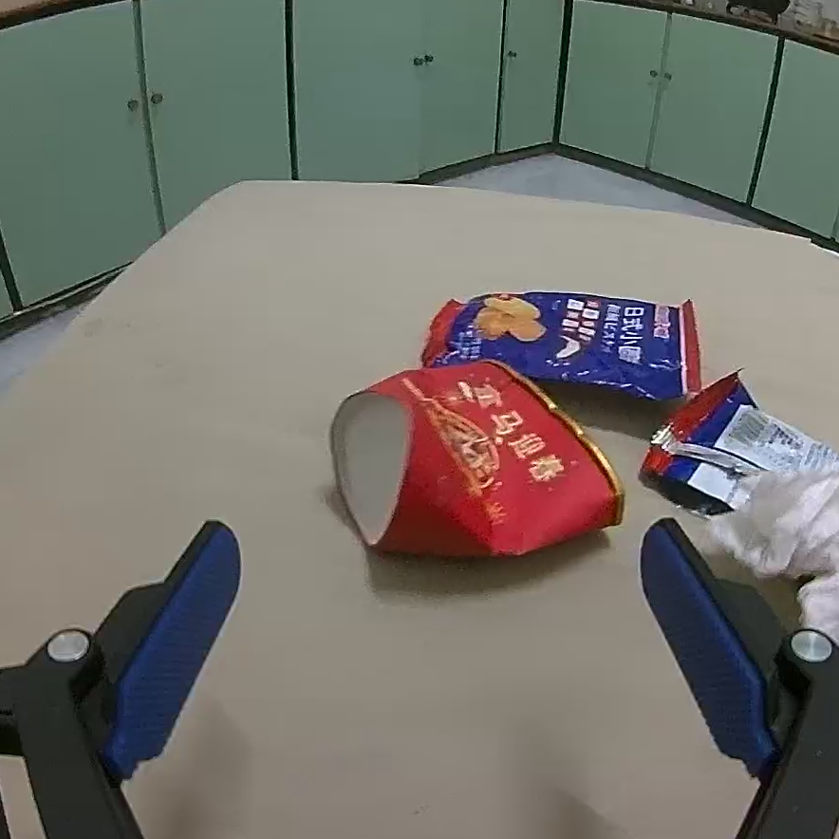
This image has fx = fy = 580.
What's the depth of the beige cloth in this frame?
about 5.2 inches

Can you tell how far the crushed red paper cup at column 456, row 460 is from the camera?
about 7.0 inches

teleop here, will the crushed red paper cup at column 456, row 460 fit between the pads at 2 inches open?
no

